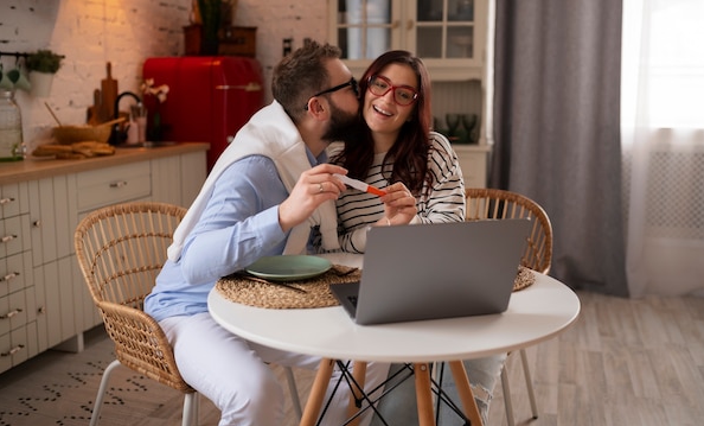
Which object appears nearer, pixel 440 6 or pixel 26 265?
pixel 26 265

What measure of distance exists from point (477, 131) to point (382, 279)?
3197 millimetres

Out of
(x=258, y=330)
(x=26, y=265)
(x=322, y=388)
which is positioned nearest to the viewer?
(x=258, y=330)

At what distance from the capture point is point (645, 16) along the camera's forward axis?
419cm

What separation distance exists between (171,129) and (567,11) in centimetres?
220

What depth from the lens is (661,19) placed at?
167 inches

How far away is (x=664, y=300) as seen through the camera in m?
4.32

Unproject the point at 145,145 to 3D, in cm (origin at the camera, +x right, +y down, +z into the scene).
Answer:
(-104, -34, 412)

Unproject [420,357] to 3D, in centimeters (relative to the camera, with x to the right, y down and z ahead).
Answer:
(12, 25, 140)

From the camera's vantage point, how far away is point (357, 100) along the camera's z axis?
219cm

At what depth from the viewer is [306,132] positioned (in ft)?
7.19

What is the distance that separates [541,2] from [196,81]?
1863mm

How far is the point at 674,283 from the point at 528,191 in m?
0.92

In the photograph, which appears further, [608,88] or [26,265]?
[608,88]

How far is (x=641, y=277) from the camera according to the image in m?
4.38

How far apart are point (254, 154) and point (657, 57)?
298 cm

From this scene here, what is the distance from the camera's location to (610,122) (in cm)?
432

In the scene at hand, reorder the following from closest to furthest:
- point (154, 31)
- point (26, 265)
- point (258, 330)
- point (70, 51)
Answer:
point (258, 330) < point (26, 265) < point (70, 51) < point (154, 31)

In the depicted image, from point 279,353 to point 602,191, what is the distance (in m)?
2.81

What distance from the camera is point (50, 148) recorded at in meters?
3.51

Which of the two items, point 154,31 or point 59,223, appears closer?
point 59,223

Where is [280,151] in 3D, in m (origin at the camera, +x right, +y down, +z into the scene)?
(-0.18, -0.15, 2.07)

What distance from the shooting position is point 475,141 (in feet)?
14.7
